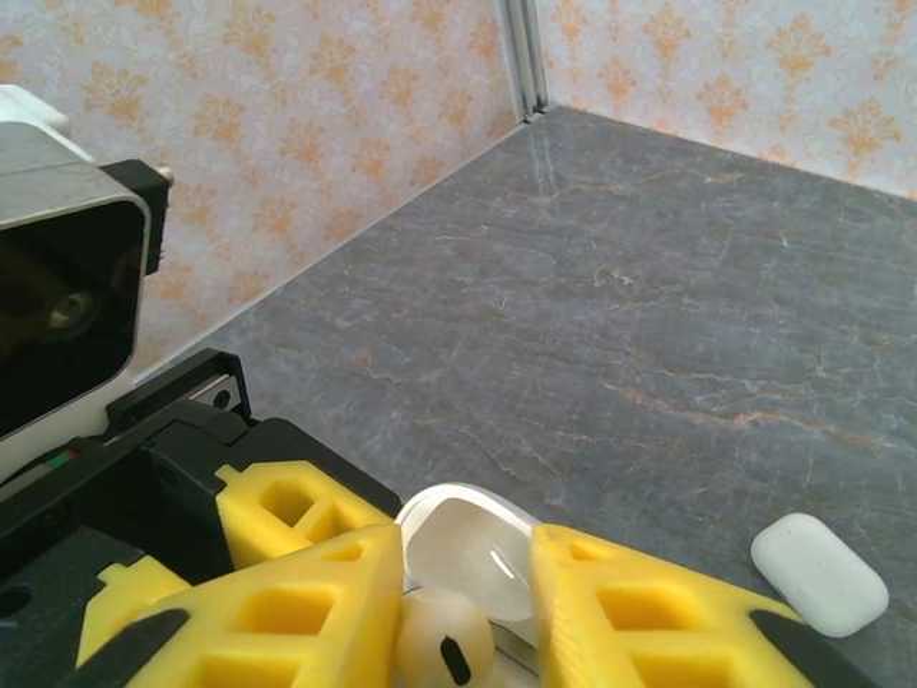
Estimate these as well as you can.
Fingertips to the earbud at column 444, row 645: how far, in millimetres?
around 18 millimetres
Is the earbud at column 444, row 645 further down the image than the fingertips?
yes
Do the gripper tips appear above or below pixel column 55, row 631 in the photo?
above
